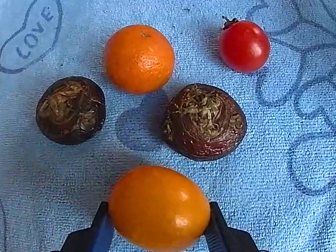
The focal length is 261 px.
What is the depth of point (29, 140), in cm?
15.5
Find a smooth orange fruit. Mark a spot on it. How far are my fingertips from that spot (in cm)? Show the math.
Where the fingertips would meet: pixel (158, 216), depth ≈ 12.9 cm
Smooth orange fruit: pixel (158, 208), depth ≈ 10.0 cm
Forward = object depth - fingertip depth = 10.0 - 12.9 = -2.9 cm
Right of the fingertips ≈ 0.0 cm
Down from the fingertips ≈ -1.2 cm
Distance = √(forward² + right² + down²) = √((-2.9)² + 0.0² + (-1.2)²) = 3.1 cm
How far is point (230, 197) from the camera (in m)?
0.12
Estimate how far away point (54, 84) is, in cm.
14.0
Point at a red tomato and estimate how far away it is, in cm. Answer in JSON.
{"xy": [245, 46], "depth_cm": 12.4}
